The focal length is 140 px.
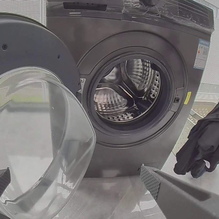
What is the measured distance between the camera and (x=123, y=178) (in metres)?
0.746

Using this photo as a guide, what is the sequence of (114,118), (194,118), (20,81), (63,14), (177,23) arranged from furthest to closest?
1. (194,118)
2. (114,118)
3. (177,23)
4. (63,14)
5. (20,81)

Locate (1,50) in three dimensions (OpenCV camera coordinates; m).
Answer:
(-0.135, -0.077, 0.134)

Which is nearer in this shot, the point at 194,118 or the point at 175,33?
the point at 175,33

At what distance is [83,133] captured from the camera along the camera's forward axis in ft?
1.062

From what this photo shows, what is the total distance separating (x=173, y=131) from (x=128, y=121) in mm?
221

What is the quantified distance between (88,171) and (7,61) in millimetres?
635

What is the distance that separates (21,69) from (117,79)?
62.0 centimetres

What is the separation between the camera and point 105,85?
0.762m

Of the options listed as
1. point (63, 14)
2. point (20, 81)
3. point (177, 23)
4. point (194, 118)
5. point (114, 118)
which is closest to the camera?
point (20, 81)

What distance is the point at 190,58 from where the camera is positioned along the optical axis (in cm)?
48.2

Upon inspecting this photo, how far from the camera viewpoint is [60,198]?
268 millimetres

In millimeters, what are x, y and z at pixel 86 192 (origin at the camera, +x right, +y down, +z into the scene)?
(-96, 414, 628)

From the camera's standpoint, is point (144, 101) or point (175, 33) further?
point (144, 101)

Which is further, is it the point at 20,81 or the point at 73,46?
the point at 73,46

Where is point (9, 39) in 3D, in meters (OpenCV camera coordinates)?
(-0.128, -0.095, 0.139)

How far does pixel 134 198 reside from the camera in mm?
653

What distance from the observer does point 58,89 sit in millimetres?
254

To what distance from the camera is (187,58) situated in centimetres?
48.0

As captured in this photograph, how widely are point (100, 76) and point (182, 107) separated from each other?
1.242 feet

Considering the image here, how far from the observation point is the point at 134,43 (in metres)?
0.420

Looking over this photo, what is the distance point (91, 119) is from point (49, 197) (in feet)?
1.013

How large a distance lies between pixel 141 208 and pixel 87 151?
20.21 inches
